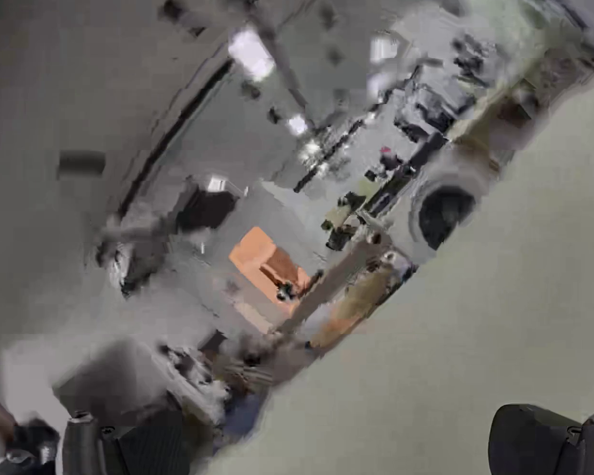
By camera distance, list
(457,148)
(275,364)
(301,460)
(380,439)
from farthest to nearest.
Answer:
(275,364) > (457,148) > (301,460) > (380,439)

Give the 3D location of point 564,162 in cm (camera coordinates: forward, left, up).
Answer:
(42.9, -62.9, 21.5)

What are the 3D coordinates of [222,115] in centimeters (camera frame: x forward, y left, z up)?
(678.4, 203.0, 327.1)

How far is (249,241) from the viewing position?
22.269 ft

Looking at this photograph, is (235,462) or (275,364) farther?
(275,364)

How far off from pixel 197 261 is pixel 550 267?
21.740 ft

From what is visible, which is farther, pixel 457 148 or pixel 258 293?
pixel 258 293

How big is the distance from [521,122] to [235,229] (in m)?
6.184

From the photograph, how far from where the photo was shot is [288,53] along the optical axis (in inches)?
257.08

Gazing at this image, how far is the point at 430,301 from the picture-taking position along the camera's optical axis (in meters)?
0.588

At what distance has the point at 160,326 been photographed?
16.251 ft

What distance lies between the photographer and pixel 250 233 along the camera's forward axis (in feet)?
22.007

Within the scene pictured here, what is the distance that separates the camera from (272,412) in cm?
79.5

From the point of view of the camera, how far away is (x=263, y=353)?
5577 mm

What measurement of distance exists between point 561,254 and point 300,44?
824.9 cm

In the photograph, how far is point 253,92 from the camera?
6951 mm

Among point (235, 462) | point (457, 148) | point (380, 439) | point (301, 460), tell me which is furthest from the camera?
point (457, 148)

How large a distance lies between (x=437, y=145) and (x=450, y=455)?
1327 millimetres

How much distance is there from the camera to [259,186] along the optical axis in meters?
6.483

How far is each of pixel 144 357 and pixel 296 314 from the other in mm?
4194

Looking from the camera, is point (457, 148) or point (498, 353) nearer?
point (498, 353)

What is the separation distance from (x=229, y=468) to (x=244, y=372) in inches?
159.49

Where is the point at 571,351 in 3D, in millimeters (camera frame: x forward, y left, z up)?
(170, -291, -113)
